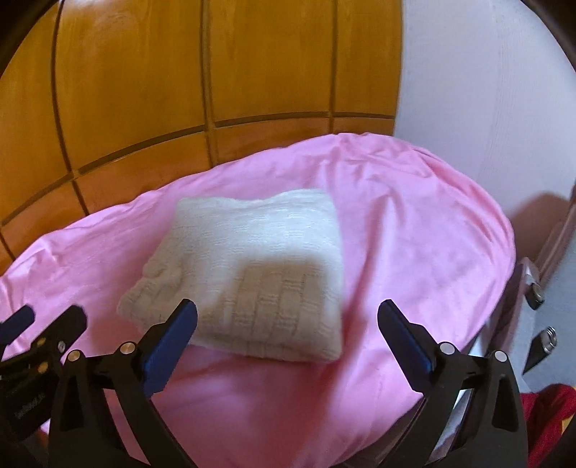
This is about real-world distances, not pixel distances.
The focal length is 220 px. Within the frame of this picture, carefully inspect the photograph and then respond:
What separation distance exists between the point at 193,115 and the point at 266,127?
202 millimetres

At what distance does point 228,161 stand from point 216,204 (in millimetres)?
332

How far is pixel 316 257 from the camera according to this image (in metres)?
0.210

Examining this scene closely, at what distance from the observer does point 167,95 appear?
0.366 m

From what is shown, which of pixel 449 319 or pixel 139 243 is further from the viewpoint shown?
pixel 139 243

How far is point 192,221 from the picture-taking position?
24.5 centimetres

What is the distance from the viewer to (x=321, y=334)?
0.537 ft

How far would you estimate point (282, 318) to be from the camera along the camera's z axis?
0.533 ft

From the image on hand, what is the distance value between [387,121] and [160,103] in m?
0.796

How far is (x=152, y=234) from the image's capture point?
305 mm

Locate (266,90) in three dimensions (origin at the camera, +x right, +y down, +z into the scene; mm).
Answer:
(-56, -388, 477)

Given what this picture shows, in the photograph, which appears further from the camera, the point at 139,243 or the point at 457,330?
the point at 139,243

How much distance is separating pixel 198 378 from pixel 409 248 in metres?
0.311

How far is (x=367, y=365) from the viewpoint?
168 millimetres

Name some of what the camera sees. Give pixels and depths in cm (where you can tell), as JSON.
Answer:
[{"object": "pale wall", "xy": [486, 90]}, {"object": "glossy orange-brown wooden headboard", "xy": [180, 90], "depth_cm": 37.5}]

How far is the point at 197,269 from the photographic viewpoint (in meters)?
0.195

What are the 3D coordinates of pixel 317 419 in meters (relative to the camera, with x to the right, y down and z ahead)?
(0.024, 0.145, 0.138)

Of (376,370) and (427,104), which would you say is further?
(427,104)
